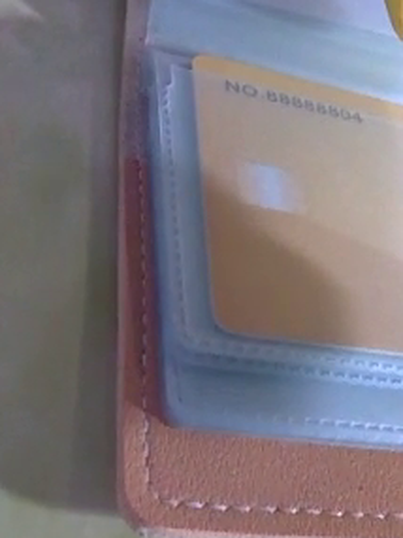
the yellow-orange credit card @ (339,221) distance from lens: 11.1 centimetres.
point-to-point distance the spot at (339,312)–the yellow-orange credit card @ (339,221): 1.7 centimetres.
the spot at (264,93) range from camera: 12.5 centimetres.
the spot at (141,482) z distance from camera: 8.2 centimetres.
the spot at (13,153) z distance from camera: 11.4 centimetres.
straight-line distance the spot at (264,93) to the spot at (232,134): 1.4 centimetres.
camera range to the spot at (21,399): 8.9 centimetres.
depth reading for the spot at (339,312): 10.0 centimetres.
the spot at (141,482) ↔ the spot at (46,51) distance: 8.0 centimetres.
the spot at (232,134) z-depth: 11.6 centimetres.
